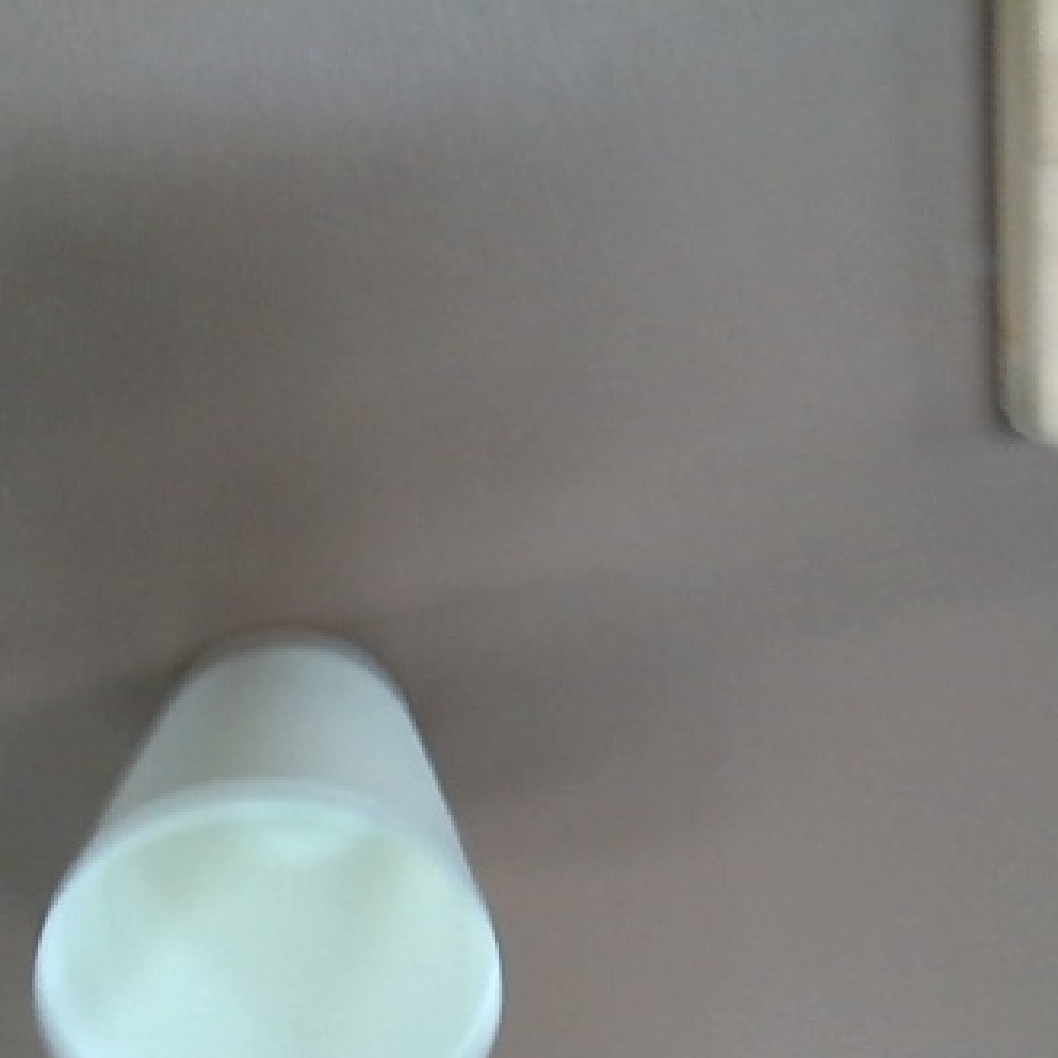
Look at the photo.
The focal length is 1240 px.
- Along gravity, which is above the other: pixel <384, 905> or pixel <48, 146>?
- Pixel <384, 905>
